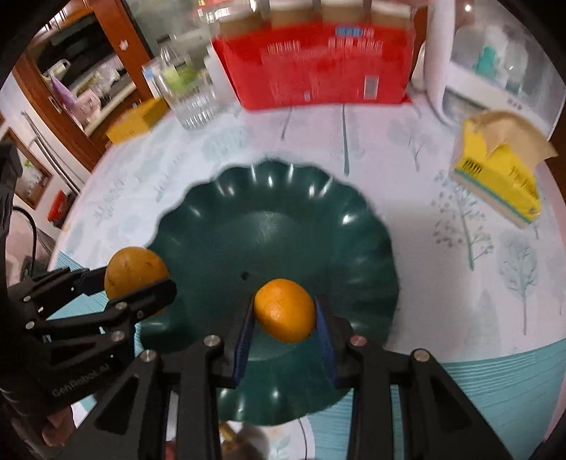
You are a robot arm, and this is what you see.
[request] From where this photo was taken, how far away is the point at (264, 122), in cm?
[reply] 29.5 centimeters, roughly.
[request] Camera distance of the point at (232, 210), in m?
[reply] That's 0.218 meters.
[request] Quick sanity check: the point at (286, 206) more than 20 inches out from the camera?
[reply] No.
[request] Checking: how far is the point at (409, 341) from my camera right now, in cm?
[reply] The depth is 14.2 centimeters.
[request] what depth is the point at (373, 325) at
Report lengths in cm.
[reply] Its depth is about 13.8 centimeters.
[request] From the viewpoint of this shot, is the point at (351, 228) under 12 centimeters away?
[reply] No.
